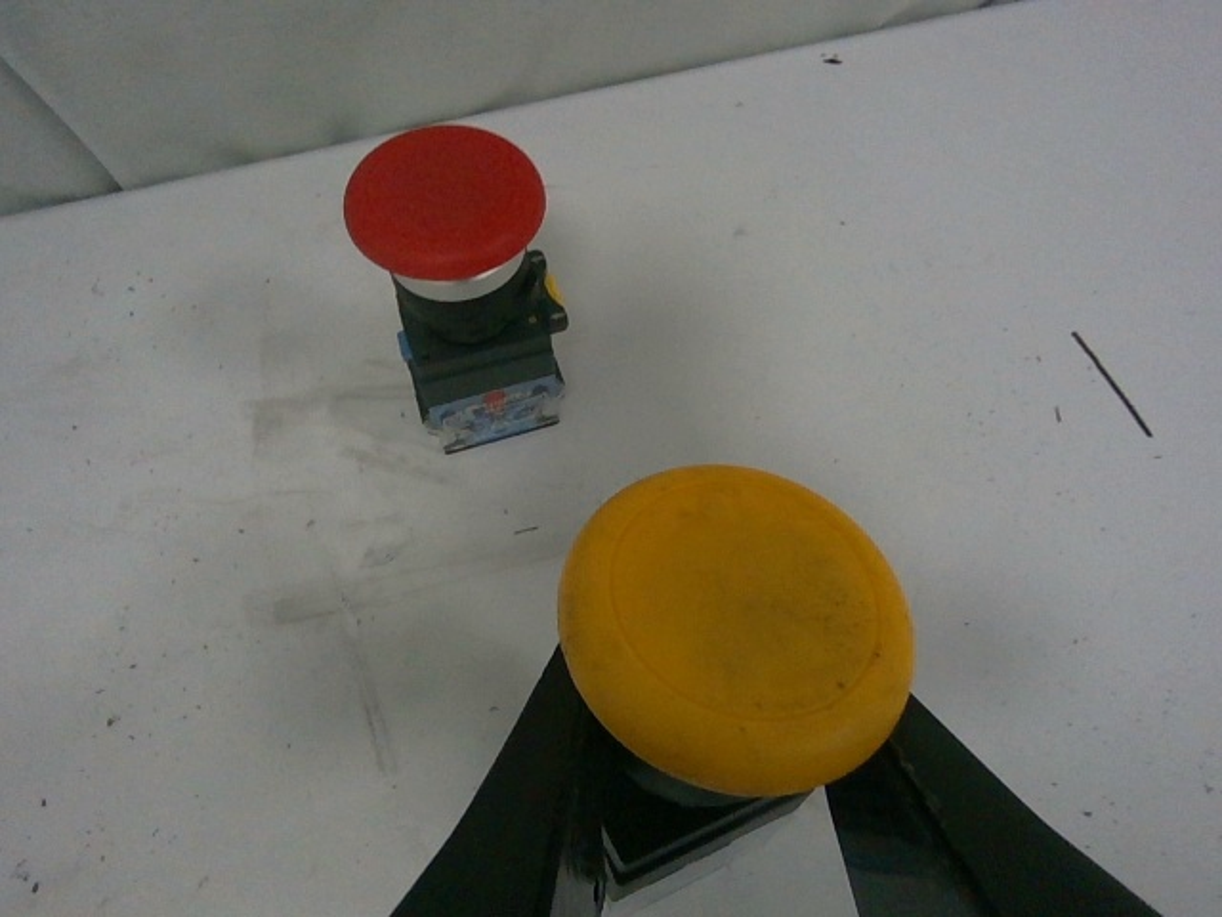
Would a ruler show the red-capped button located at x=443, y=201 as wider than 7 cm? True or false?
false

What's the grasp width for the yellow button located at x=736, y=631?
The width of the yellow button located at x=736, y=631 is 3.5 cm.

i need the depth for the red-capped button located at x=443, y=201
The red-capped button located at x=443, y=201 appears at a camera distance of 14.1 cm.

